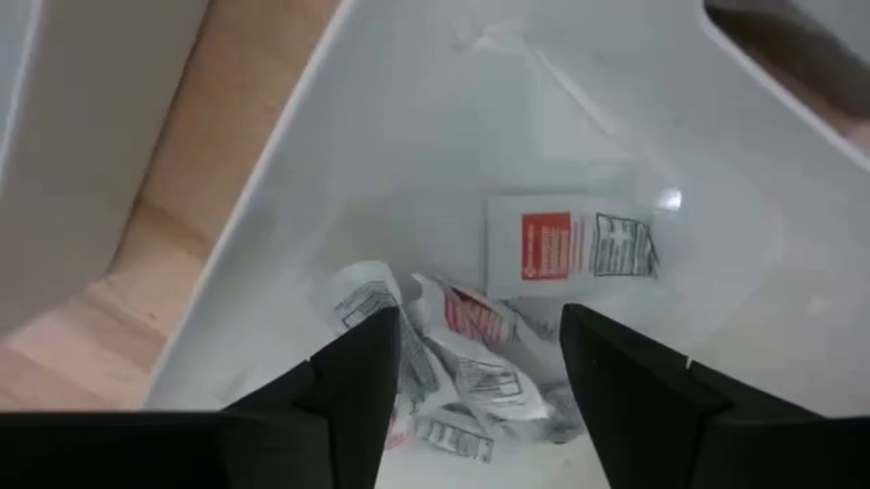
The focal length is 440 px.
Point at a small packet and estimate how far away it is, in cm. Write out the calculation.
Location: (566, 239)
Endpoints: (488, 247), (652, 243)
Size in pixels = sqrt((652 - 488)^2 + (247 - 243)^2) = 164 px
Physical size ≈ 5.2 cm
Distance from the camera = focal length * physical size / size in pixels = 440 * 5.2 / 164 = 14.0 cm
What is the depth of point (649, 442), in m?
0.069
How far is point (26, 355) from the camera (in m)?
0.176
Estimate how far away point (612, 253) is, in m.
0.139
